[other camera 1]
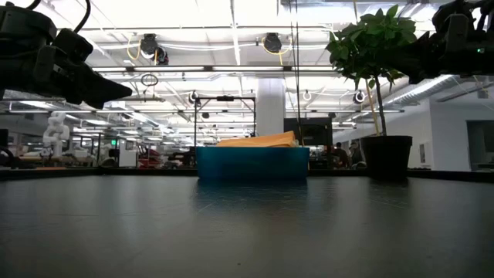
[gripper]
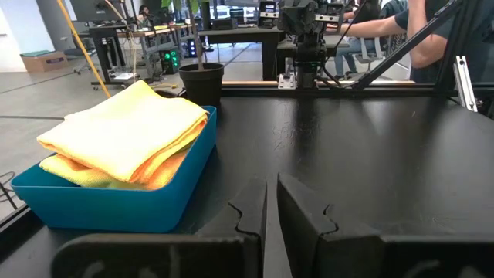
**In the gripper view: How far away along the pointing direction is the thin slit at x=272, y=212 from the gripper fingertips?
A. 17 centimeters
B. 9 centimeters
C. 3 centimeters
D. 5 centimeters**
A. 17 centimeters

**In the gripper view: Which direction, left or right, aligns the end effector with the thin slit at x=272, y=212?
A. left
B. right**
B. right

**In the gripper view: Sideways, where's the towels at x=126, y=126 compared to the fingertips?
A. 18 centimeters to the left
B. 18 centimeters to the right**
A. 18 centimeters to the left

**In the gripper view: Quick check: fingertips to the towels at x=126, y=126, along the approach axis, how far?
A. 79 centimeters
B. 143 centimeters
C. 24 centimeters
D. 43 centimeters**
C. 24 centimeters

